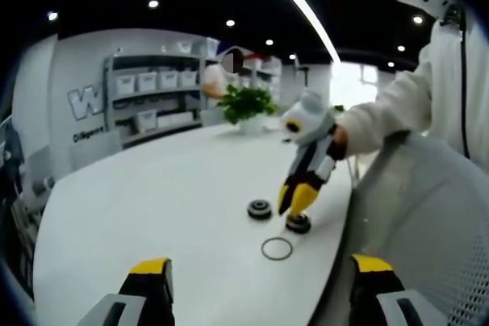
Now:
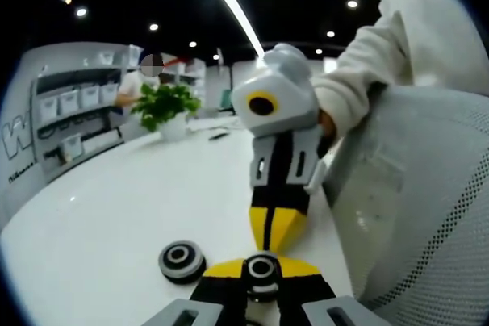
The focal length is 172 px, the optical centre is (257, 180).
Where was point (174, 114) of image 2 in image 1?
[255, 114]
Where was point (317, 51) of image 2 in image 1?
[389, 64]
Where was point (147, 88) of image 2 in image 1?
[231, 87]
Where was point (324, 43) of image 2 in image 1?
[395, 57]
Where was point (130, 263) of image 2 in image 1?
[226, 206]
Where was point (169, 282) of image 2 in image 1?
[249, 217]
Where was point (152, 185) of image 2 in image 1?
[238, 167]
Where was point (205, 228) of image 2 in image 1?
[274, 198]
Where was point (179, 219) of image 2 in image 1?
[259, 190]
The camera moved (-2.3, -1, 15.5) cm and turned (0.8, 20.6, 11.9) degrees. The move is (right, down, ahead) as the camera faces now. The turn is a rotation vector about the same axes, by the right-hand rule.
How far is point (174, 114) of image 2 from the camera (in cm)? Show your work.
Same point in image 1: (255, 114)
Lens distortion: too large to triangulate
Depth by eye: about 68.9 cm
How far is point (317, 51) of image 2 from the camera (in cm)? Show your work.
Same point in image 1: (389, 64)
Lens distortion: too large to triangulate
Depth by eye: about 378.0 cm
